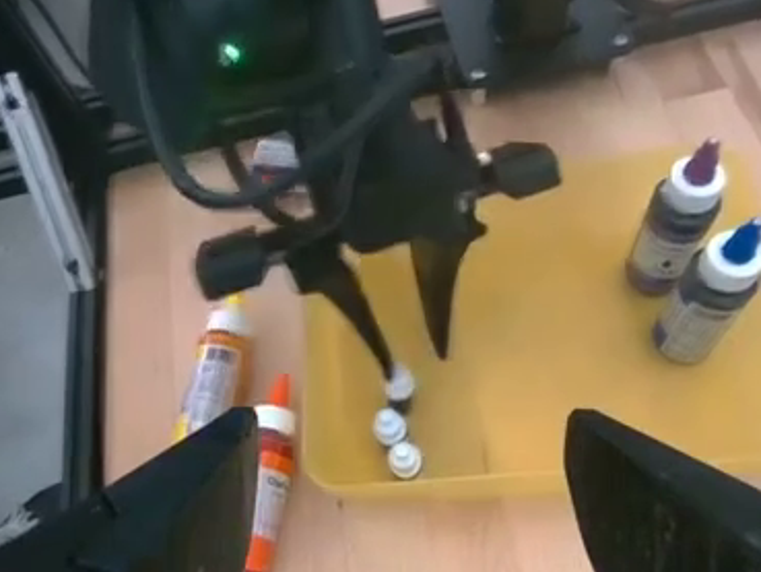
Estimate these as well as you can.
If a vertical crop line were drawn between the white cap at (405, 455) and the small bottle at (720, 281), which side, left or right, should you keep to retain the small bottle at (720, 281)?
Right
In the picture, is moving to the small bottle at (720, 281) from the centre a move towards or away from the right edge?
Towards
